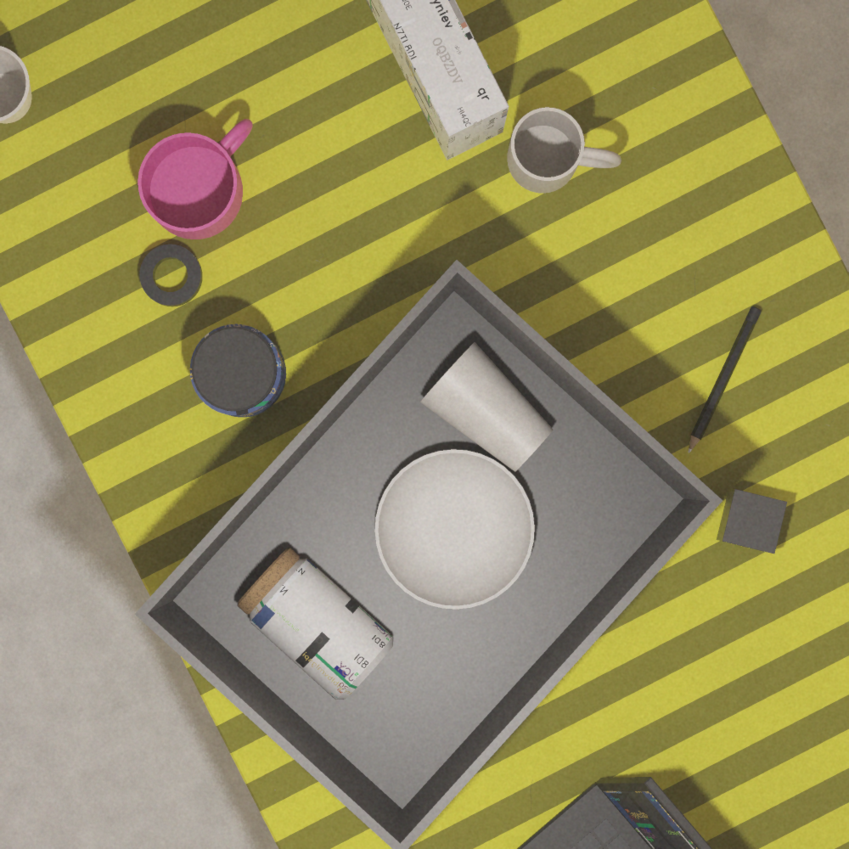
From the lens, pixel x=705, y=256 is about 2.35 metres away.
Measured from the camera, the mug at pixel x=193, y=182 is 2.35 metres away.
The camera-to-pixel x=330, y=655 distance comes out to 2.27 metres.
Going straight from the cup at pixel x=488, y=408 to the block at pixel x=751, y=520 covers 0.26 metres.
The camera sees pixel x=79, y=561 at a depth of 3.02 metres.
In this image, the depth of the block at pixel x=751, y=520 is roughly 2.30 metres.
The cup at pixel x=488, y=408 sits 2.28 metres from the camera.
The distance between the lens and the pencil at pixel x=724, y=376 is 2.34 metres.
